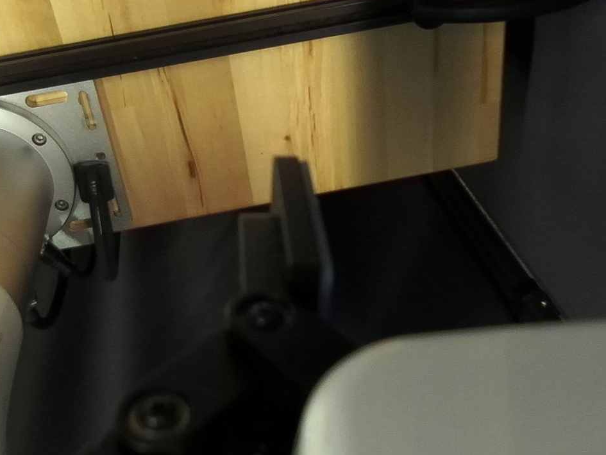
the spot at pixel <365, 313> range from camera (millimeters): 724
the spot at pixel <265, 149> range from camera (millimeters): 495
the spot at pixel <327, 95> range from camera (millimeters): 480
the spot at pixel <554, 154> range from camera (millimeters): 606
